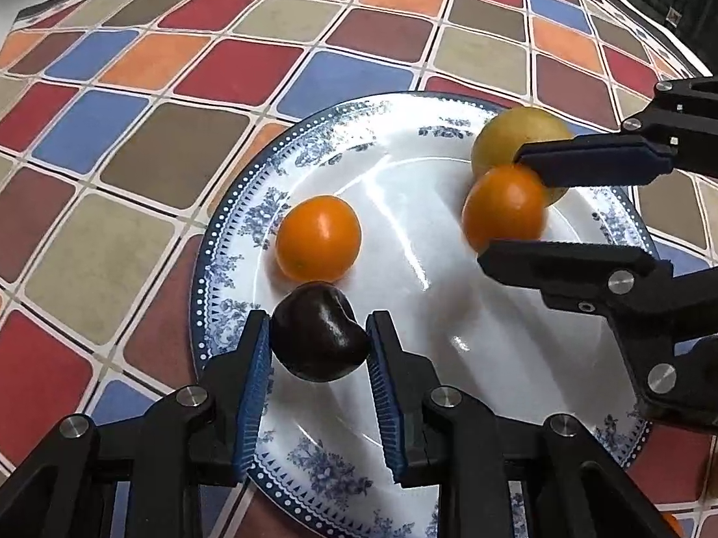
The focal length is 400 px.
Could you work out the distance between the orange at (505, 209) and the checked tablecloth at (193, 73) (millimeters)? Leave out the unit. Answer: 215
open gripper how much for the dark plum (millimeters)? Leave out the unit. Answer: 25
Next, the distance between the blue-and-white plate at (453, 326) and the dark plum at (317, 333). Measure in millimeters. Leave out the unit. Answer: 71
